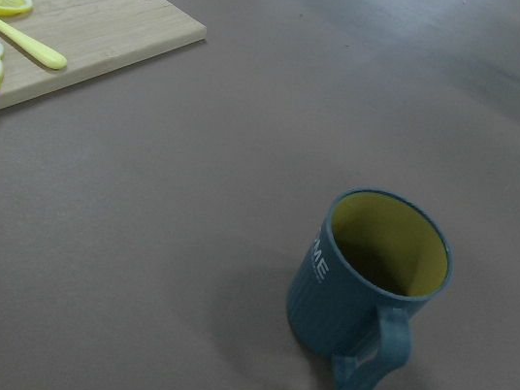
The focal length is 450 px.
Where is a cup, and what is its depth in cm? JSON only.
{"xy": [376, 262], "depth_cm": 33.7}
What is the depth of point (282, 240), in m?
0.380
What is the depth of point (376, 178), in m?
0.468
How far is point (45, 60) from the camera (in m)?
0.434
